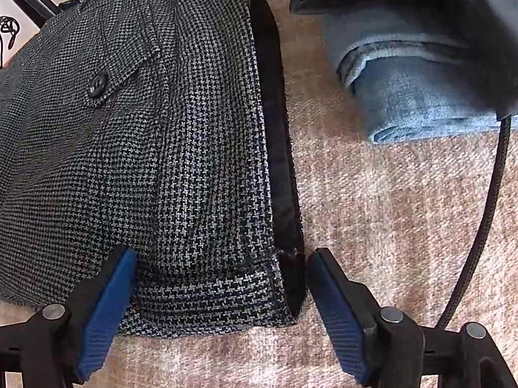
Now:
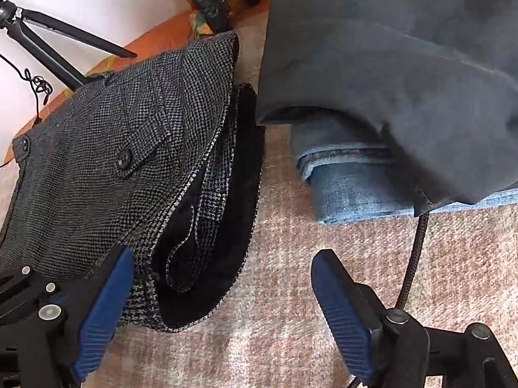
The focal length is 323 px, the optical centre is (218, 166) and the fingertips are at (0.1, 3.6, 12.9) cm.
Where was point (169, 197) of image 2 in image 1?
[155, 120]
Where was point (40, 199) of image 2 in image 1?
out of view
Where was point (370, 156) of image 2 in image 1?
[434, 52]
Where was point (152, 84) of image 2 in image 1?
[137, 3]
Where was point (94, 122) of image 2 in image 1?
[64, 51]
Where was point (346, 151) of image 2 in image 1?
[408, 42]
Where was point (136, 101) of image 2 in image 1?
[117, 22]
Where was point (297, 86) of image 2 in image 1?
out of view
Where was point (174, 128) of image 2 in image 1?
[164, 42]
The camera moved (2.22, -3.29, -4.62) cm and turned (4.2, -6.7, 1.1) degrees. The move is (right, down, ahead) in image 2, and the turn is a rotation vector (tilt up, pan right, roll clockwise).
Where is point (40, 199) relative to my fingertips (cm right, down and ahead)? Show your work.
Same point in image 1: out of view, so can't triangulate
Estimated depth: about 30.2 cm
Right of the camera: about -18.8 cm
Down from the camera: about 3.5 cm
Offset = (right, down, depth) - fingertips = (-18.8, 3.5, 30.2) - (0.1, 3.6, 12.9) = (-18.9, -0.1, 17.3) cm
If I closed now, would that point be between the fingertips? no
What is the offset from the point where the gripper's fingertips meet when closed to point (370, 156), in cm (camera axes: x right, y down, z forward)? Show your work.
Same point in image 1: (434, 52)
Lens distortion: too large to triangulate
Estimated depth: about 13.5 cm
Right of the camera: about 6.9 cm
Down from the camera: about -0.4 cm
Offset = (right, down, depth) - fingertips = (6.9, -0.4, 13.5) - (0.1, 3.6, 12.9) = (6.8, -4.0, 0.6) cm
If I closed now, would that point be between the fingertips? no
